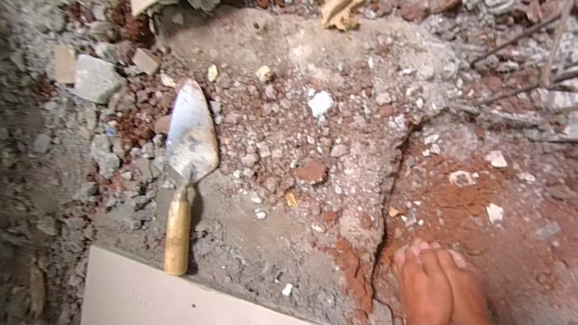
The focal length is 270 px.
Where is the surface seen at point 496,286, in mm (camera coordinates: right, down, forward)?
(334, 199, 433)

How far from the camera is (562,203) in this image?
16.09 inches

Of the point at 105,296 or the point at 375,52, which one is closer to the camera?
the point at 375,52

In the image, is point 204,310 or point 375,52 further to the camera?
point 204,310

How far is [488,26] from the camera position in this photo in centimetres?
41.8

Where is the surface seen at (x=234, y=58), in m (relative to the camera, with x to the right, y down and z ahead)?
(-0.089, -0.171, 0.442)

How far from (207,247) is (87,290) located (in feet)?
0.782

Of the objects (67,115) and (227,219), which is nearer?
(227,219)

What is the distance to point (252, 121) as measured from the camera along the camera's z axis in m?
0.440

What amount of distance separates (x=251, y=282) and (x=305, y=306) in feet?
0.303

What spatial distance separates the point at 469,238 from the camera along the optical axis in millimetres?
423

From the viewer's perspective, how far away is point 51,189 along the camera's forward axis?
20.61 inches

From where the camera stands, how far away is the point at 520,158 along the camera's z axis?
0.416m

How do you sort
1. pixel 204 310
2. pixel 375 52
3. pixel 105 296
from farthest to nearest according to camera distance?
pixel 105 296, pixel 204 310, pixel 375 52

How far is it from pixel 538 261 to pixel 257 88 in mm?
505

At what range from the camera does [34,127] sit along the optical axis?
52.6cm

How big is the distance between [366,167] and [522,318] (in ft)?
1.099

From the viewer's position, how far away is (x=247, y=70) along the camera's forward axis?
437 mm

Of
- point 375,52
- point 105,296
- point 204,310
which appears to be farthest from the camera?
point 105,296

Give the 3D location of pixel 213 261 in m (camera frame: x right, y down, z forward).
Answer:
(-0.122, 0.162, 0.439)

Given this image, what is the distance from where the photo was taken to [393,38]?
388 millimetres

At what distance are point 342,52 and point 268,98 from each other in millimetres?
131

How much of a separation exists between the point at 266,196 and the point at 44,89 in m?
0.474
